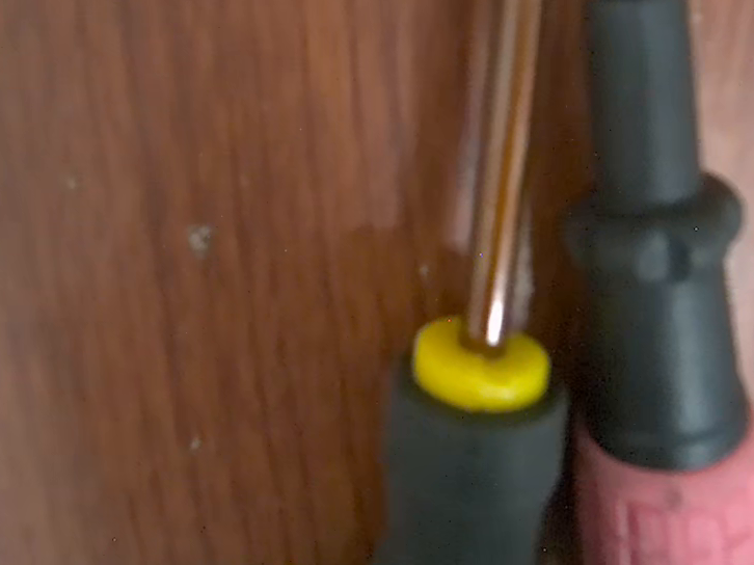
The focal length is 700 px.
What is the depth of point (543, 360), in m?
0.07
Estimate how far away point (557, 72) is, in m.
0.07
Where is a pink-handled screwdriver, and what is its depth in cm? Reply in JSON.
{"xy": [683, 562], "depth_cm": 7.2}
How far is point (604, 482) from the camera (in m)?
0.07
